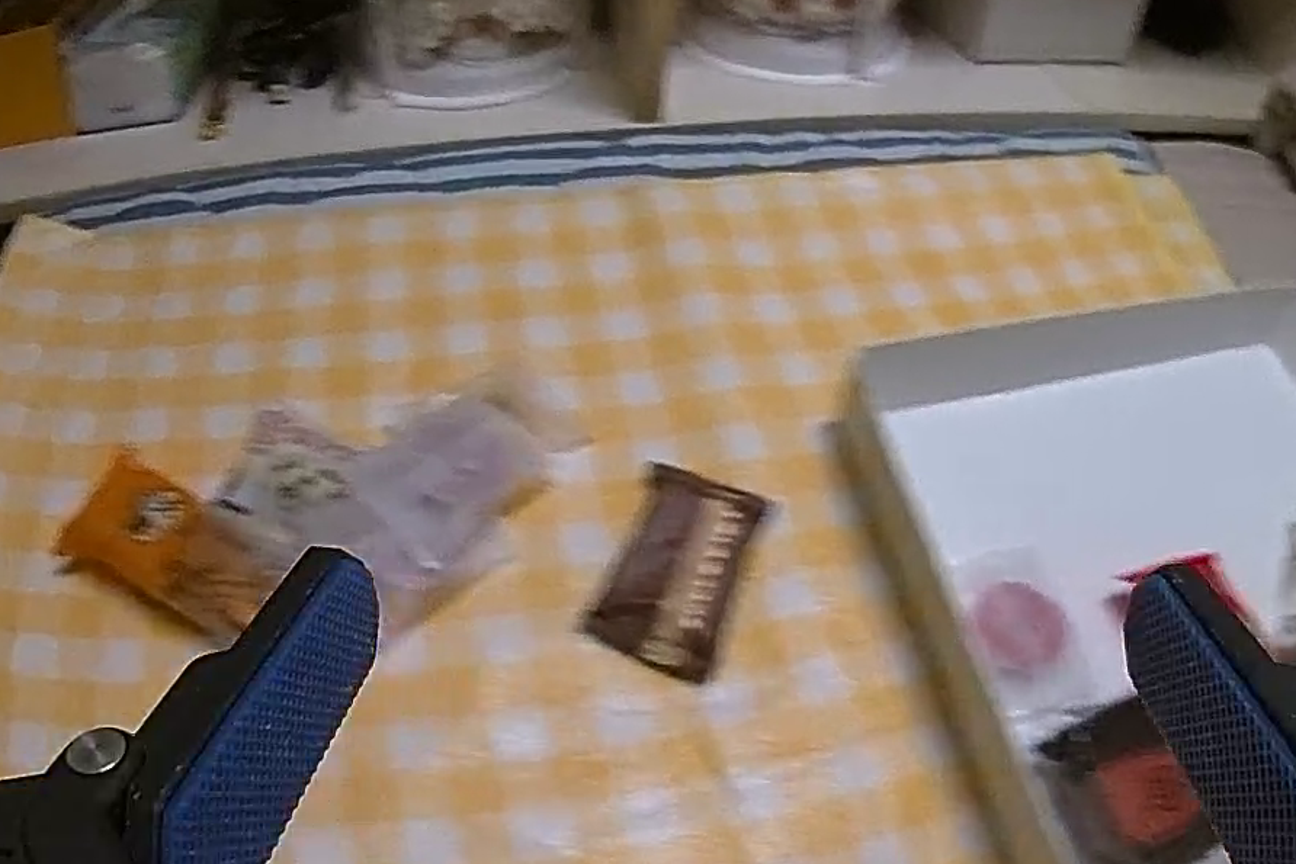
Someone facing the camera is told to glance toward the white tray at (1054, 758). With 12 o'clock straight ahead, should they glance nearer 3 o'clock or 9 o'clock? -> 9 o'clock
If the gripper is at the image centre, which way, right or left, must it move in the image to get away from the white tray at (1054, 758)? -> left
